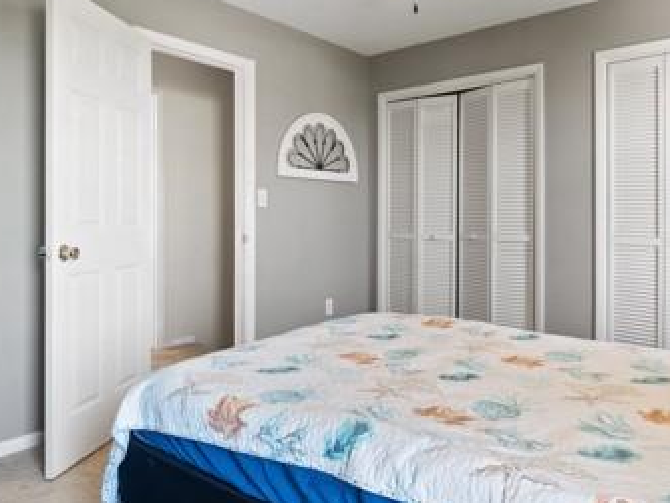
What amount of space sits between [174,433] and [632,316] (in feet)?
9.55

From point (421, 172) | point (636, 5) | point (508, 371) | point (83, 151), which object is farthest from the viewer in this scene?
point (421, 172)

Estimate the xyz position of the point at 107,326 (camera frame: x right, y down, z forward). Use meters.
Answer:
(-1.13, 0.37, 2.73)

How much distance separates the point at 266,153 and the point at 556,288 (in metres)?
2.13

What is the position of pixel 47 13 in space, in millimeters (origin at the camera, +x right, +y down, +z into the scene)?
(-1235, -1024, 2248)

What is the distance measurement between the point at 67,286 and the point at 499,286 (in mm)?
2804

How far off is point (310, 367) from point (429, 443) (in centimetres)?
64

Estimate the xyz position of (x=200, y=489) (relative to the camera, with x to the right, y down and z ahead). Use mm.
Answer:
(-371, 644, 1547)

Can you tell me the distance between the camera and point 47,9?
2248mm

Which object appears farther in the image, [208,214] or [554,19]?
[208,214]

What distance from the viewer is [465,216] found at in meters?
4.12

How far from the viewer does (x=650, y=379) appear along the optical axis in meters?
1.76

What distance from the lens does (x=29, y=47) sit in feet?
8.24

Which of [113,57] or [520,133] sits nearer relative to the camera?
[113,57]

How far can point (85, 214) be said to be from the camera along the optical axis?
2.52 m

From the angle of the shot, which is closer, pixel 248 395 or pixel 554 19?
pixel 248 395

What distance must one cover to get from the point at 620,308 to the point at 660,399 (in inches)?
82.1

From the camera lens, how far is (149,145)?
117 inches

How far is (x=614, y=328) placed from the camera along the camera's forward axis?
3.50 metres

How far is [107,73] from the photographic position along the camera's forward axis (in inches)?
103

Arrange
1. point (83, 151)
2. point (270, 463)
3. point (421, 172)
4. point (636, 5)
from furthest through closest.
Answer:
point (421, 172) > point (636, 5) > point (83, 151) > point (270, 463)

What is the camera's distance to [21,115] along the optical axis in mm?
2506

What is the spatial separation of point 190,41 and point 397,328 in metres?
2.12
